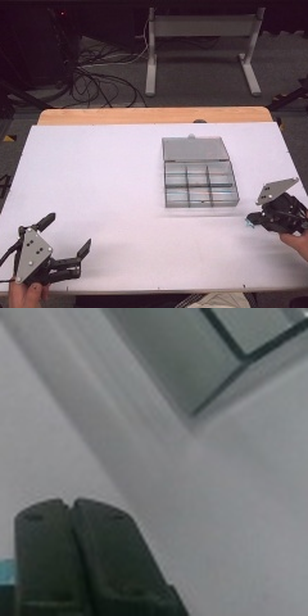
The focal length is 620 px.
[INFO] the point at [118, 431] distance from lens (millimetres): 167
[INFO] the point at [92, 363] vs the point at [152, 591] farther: point at [92, 363]
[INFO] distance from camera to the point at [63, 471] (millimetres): 160
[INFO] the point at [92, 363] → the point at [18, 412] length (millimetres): 25
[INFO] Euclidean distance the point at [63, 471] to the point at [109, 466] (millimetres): 12
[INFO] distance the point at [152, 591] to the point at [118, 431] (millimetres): 93
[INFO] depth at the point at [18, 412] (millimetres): 160
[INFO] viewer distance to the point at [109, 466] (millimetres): 164
